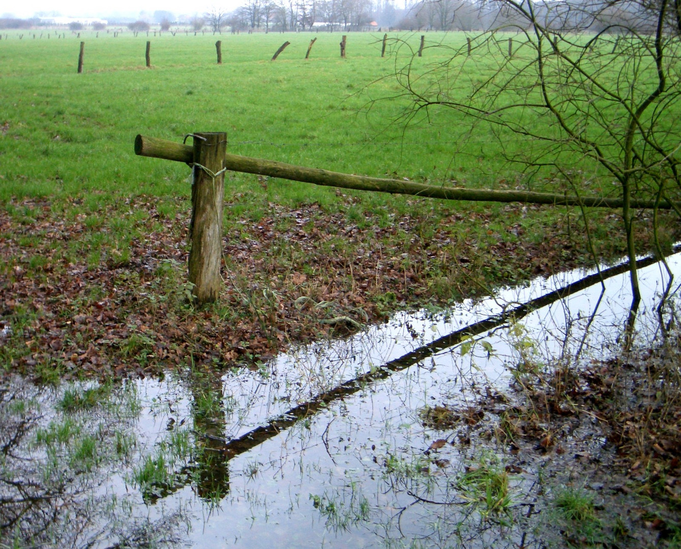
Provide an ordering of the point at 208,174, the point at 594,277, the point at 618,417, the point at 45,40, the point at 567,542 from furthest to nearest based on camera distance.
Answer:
the point at 45,40 → the point at 594,277 → the point at 208,174 → the point at 618,417 → the point at 567,542

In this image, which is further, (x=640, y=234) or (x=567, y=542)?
(x=640, y=234)

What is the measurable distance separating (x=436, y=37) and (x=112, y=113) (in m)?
47.9

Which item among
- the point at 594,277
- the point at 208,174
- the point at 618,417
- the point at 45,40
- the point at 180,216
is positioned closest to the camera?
the point at 618,417

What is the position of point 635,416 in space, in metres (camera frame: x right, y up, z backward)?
(2.30, -1.11, -4.71)

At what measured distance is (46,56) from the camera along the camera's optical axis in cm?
4316

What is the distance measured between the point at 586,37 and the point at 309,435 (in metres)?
6.05

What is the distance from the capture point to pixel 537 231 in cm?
1008

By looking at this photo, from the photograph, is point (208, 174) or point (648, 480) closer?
point (648, 480)

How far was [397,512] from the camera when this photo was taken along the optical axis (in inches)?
153

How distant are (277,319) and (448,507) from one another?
3448mm

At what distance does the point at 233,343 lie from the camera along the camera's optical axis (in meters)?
6.41

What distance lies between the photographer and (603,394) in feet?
17.1

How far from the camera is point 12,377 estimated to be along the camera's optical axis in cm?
565

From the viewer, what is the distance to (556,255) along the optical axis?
9.32m

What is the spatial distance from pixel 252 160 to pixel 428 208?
15.7 ft

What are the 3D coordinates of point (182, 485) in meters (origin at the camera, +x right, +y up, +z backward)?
(-1.09, -1.45, -4.16)

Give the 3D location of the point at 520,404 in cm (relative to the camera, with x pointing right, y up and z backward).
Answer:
(157, -113, -525)

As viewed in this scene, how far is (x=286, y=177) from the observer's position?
7.52 metres

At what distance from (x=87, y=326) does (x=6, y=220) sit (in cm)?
461

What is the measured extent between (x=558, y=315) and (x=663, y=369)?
2052 mm

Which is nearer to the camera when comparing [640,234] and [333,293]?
[333,293]

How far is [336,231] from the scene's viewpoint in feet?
32.8
